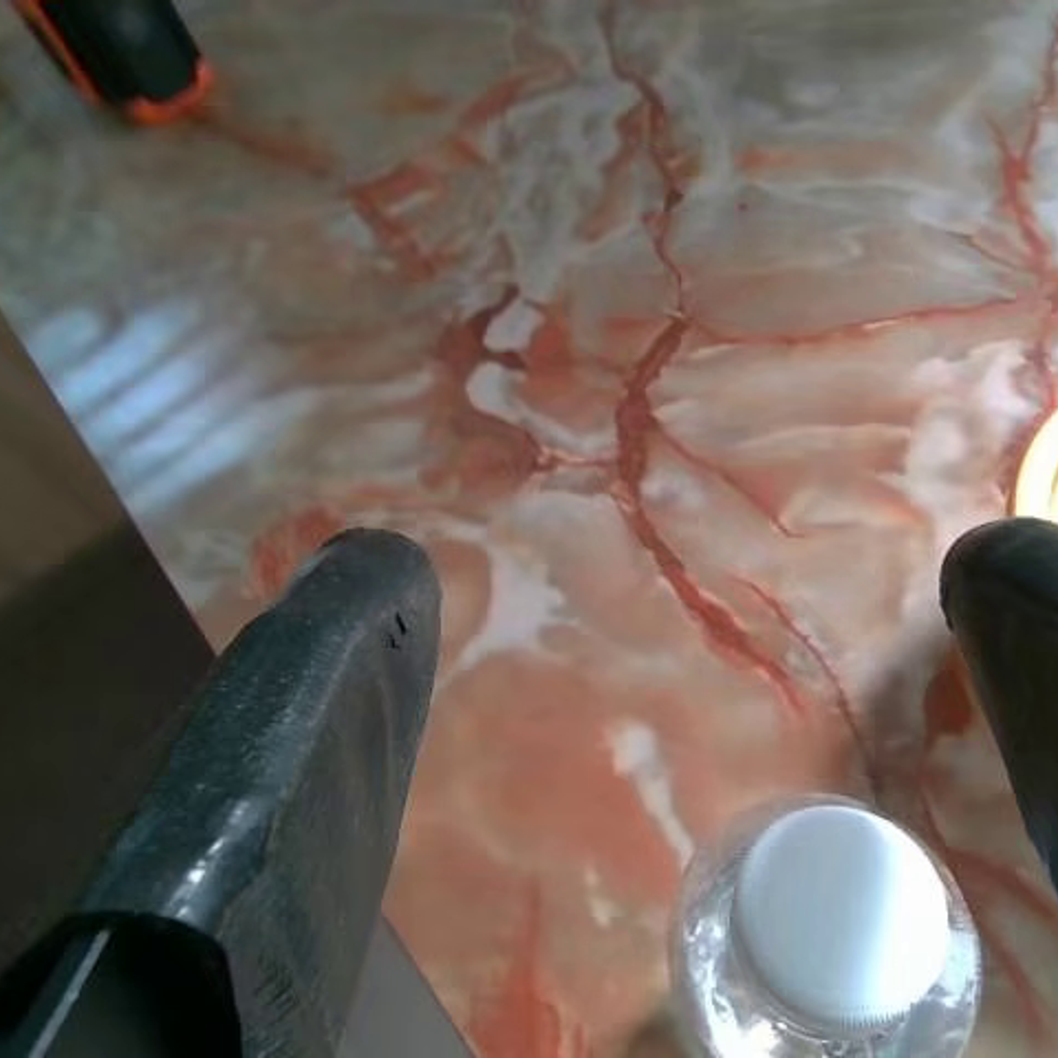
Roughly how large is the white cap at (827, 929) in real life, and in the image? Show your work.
Actual span: about 2.7 cm
Edge pixels: (770, 987), (915, 842)
Span in pixels = sqrt((915 - 770)^2 + (987 - 842)^2) = 205 px
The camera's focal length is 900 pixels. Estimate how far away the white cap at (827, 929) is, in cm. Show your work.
Depth = focal length * actual span / span in pixels = 900 * 2.7 / 205 = 11.9 cm
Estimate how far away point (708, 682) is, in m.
0.28
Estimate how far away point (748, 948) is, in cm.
12.2
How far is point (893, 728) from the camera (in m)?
0.27
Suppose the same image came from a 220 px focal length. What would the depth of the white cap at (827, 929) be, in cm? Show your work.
Depth = focal length * actual span / span in pixels = 220 * 2.7 / 205 = 2.9 cm
